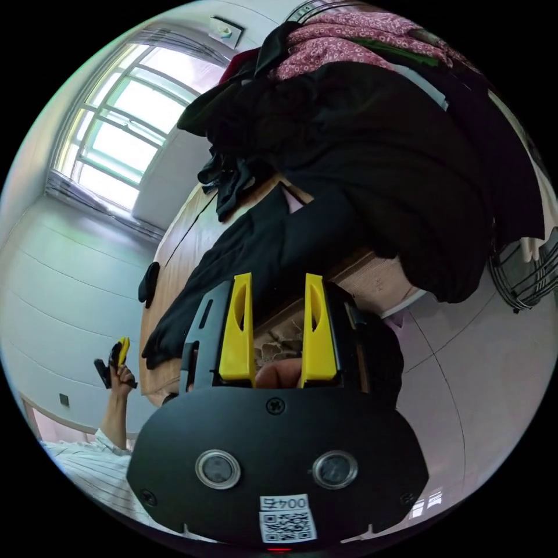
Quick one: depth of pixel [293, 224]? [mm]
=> about 241 millimetres
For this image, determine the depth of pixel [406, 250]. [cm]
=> about 17.1 centimetres
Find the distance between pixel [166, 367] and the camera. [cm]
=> about 59.0 centimetres
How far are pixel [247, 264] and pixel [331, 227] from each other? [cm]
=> about 18.2 centimetres
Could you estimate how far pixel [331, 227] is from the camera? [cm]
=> about 18.8 centimetres
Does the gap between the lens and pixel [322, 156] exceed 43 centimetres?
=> nope
